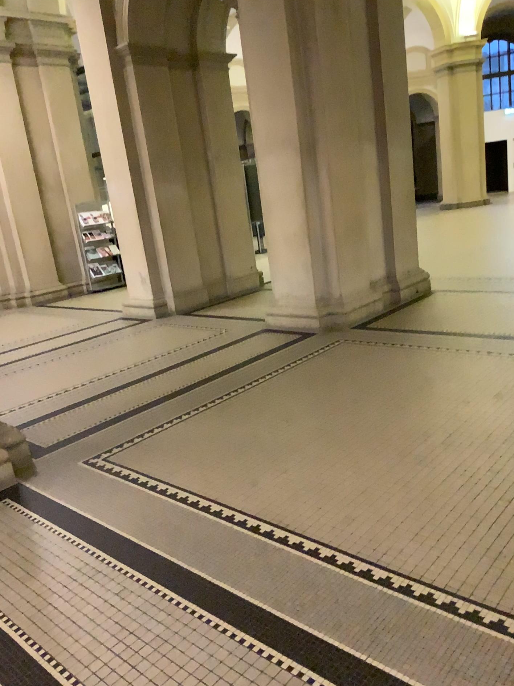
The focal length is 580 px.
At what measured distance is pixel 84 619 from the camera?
2082 mm

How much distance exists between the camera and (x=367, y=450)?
3058 mm

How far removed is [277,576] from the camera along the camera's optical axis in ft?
7.15

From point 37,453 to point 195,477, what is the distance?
1.18 m

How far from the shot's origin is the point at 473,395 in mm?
3582

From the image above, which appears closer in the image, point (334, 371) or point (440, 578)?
point (440, 578)

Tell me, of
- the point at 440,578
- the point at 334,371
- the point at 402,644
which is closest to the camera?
the point at 402,644

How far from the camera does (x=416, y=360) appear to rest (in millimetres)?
4374

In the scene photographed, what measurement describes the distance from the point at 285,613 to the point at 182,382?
2.75 meters

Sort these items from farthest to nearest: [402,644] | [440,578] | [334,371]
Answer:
1. [334,371]
2. [440,578]
3. [402,644]

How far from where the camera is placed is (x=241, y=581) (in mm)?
2172

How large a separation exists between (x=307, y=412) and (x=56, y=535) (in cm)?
167

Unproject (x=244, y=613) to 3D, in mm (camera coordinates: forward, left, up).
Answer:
(1999, 42, -932)

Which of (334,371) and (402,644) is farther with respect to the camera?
(334,371)

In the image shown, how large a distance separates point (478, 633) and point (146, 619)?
1101 mm

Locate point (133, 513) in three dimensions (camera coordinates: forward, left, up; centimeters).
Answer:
(274, 59, -81)

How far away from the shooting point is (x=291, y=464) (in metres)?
3.03

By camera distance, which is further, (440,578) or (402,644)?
(440,578)

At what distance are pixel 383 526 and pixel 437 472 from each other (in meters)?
0.52

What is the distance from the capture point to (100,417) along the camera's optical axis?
405cm

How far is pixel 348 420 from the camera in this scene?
11.4 ft

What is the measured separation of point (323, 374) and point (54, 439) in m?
1.95

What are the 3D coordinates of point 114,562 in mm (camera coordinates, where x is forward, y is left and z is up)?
(2392, 589, -904)
